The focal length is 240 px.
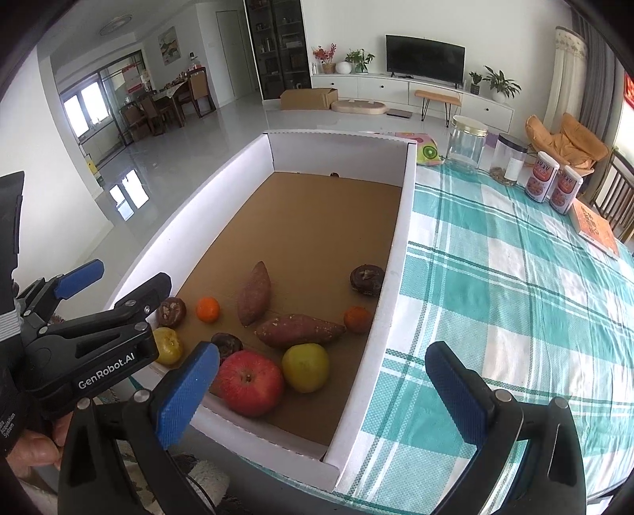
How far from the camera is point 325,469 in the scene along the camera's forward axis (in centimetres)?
12.0

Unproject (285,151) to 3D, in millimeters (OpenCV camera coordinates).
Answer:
(-73, -255, 464)

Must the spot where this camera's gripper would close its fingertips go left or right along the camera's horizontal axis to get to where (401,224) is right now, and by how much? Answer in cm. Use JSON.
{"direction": "right", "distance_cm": 8.3}

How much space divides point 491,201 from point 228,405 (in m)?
0.576

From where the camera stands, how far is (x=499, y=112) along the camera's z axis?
1635 mm

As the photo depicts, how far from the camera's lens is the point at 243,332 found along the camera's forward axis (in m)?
0.289

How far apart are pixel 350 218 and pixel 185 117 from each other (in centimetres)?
468.1

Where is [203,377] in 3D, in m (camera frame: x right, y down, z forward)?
(-0.051, 0.045, 0.090)

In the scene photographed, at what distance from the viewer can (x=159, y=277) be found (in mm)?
137

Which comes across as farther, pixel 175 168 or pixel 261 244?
pixel 175 168

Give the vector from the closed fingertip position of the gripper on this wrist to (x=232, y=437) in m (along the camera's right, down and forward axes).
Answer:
(-0.063, 0.079, 0.006)

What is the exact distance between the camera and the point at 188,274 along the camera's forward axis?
351 millimetres

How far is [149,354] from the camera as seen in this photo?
9.4 centimetres

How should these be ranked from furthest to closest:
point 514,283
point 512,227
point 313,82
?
point 313,82, point 512,227, point 514,283

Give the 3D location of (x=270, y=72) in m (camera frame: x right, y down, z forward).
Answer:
(-0.681, -2.677, 2.401)

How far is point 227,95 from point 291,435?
4.802 meters

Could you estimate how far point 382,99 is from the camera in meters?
2.190

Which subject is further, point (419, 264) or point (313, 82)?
point (313, 82)

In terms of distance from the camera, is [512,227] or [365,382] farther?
[512,227]

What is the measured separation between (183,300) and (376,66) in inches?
120.45

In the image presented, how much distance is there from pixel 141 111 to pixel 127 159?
3.613 ft

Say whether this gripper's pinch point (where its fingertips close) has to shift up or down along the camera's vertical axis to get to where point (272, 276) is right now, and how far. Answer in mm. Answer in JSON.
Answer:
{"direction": "up", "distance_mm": 31}

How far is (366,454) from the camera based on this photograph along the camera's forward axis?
197 millimetres

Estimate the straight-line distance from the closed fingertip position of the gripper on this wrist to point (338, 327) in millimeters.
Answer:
138

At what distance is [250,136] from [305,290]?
2408 mm

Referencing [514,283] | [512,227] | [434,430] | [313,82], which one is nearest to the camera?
[434,430]

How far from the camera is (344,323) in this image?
0.889 ft
